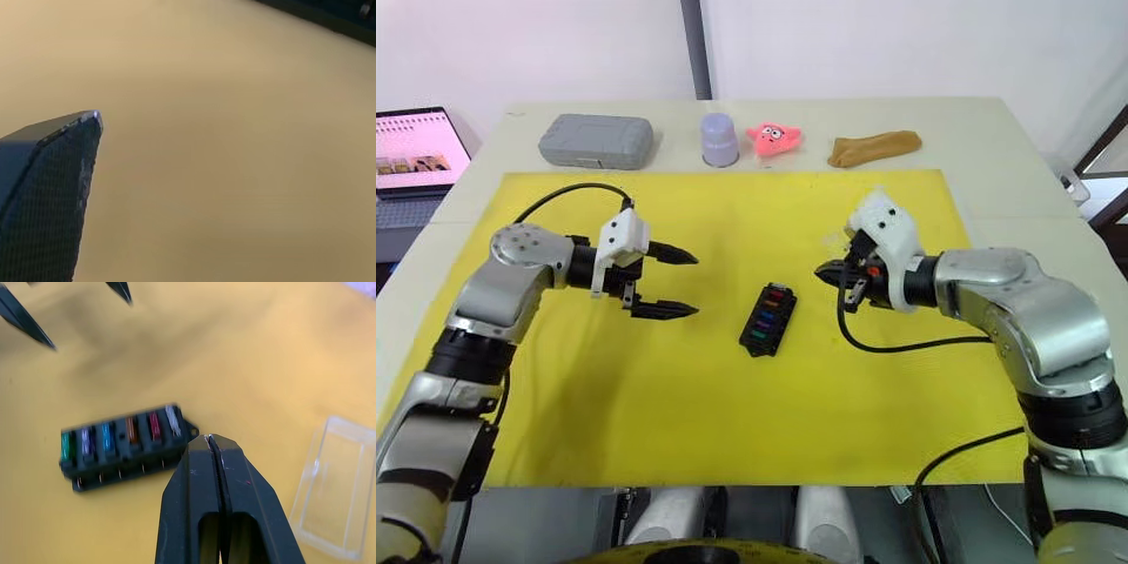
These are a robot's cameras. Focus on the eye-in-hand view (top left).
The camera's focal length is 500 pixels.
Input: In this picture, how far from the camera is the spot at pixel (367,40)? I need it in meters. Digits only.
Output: 0.181
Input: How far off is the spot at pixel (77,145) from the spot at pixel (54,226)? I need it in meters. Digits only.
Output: 0.017
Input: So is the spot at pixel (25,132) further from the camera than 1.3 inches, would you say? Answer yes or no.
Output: yes
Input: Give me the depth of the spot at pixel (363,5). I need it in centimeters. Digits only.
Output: 17.4
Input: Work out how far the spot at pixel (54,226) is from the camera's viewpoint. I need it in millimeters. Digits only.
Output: 80
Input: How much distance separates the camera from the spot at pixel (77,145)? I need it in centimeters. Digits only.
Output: 9.1
